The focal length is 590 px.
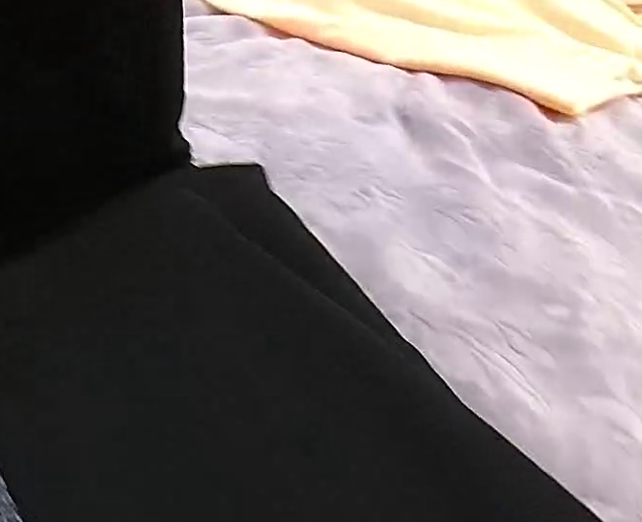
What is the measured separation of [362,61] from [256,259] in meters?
0.30

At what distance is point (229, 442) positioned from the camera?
18.4 centimetres

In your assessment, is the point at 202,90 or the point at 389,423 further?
the point at 202,90

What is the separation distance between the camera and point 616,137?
1.404 ft

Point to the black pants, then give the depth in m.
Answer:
(236, 465), 0.177 m

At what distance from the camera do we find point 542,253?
0.31 m

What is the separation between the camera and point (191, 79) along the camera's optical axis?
0.44m

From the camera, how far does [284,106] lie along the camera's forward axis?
1.353ft

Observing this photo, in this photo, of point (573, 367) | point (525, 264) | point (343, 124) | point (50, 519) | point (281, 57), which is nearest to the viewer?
point (50, 519)

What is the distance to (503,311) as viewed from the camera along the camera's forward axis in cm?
26.9

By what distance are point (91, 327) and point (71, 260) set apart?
4.1 centimetres

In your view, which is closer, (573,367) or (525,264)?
(573,367)

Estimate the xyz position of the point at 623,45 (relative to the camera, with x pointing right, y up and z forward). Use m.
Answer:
(0.334, 0.259, 0.572)

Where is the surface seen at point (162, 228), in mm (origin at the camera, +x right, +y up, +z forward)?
(-70, 16, 258)

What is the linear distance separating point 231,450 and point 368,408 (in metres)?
0.05

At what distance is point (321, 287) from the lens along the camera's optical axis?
0.809 ft

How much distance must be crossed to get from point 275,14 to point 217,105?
184mm

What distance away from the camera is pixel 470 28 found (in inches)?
21.88
